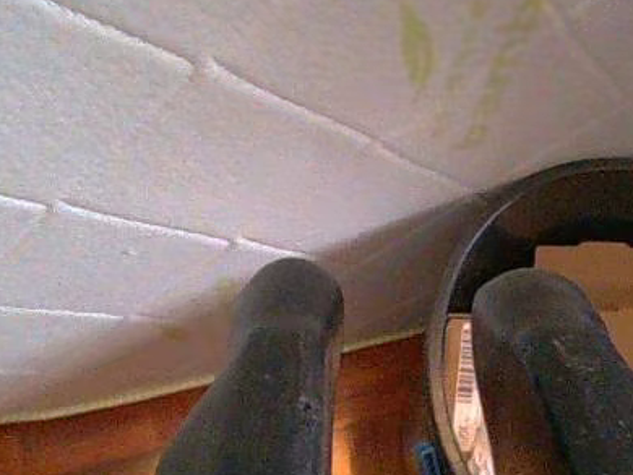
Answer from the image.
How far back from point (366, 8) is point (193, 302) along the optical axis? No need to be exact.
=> ~18 cm
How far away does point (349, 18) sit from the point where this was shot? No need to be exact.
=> ~23 cm
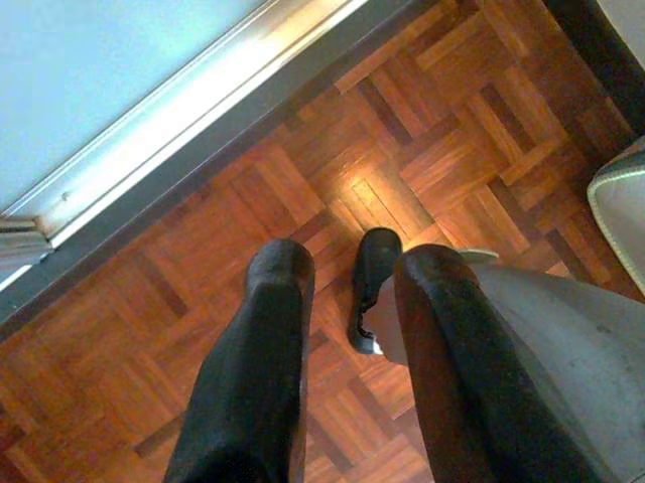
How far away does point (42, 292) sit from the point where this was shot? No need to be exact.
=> ~62 cm
